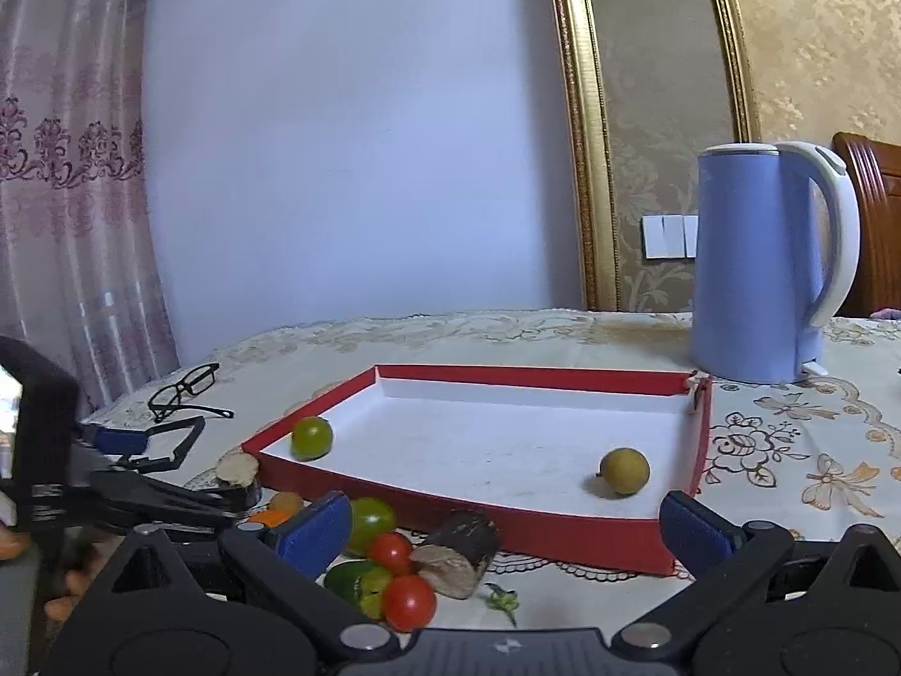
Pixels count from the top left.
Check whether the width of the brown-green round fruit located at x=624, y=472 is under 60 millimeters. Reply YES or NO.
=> YES
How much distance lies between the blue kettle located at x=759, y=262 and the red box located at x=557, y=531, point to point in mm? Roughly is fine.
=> About 323 millimeters
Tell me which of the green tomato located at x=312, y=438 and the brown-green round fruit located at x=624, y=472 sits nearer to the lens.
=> The brown-green round fruit
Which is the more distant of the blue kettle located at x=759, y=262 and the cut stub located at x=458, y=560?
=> The blue kettle
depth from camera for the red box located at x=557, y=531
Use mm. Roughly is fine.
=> About 223 millimeters
